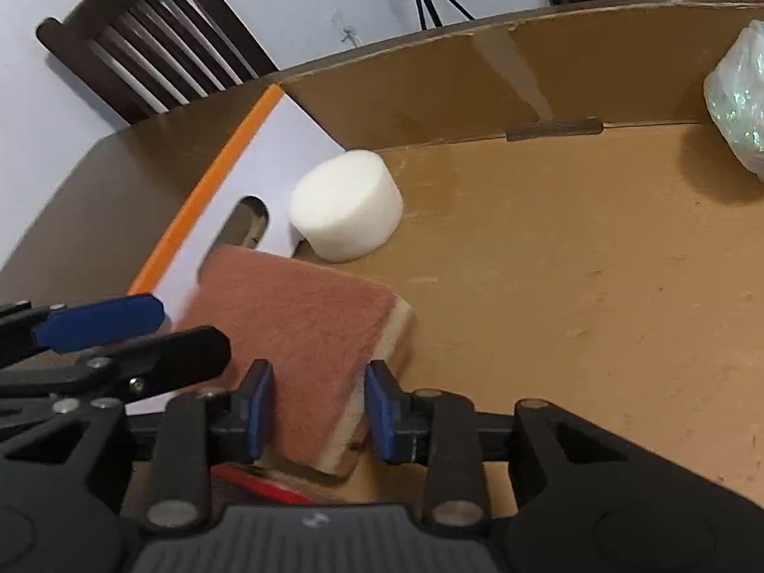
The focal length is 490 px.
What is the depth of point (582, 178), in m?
0.213
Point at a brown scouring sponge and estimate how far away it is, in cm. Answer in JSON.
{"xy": [296, 322], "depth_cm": 18.8}
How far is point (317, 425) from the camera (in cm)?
16.2
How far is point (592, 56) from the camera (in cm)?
20.0
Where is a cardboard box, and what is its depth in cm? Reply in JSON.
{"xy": [610, 276], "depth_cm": 17.6}
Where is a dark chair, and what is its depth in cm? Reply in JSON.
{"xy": [152, 29], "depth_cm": 81.2}
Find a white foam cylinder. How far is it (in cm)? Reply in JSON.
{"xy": [348, 205], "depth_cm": 24.2}
